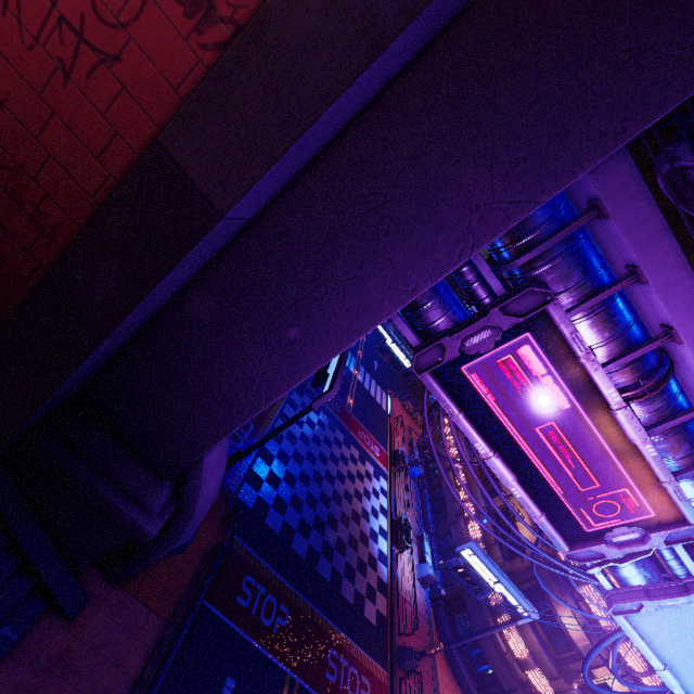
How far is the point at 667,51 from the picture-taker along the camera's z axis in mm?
4484

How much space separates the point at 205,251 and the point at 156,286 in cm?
90

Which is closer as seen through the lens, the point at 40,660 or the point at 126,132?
the point at 126,132

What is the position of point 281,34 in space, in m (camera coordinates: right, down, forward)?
(-0.74, -3.52, 3.91)

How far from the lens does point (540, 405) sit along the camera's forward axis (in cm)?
750

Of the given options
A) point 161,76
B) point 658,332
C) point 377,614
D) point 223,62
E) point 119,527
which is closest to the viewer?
point 223,62

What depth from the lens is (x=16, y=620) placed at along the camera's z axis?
26.4 feet

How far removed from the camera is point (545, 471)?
8.22m

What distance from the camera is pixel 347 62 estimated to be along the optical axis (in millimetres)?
3932

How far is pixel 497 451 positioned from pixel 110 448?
892 centimetres

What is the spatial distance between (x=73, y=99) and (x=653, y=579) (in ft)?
57.6

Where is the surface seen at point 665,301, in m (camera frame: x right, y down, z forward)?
(6.05, -0.86, 6.59)

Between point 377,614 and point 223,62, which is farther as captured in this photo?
point 377,614

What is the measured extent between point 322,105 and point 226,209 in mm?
1761

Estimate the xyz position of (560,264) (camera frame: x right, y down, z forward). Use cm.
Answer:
(421, -164, 686)

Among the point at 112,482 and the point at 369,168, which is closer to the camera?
the point at 369,168

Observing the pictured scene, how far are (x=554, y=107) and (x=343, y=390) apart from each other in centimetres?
2813

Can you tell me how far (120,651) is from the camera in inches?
365

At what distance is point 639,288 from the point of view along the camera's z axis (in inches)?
282

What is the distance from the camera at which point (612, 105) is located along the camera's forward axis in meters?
4.74

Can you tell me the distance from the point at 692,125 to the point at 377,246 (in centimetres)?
622

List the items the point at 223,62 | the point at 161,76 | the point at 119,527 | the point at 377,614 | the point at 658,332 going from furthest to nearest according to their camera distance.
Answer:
the point at 377,614
the point at 119,527
the point at 658,332
the point at 161,76
the point at 223,62

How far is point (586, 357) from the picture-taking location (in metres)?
6.64
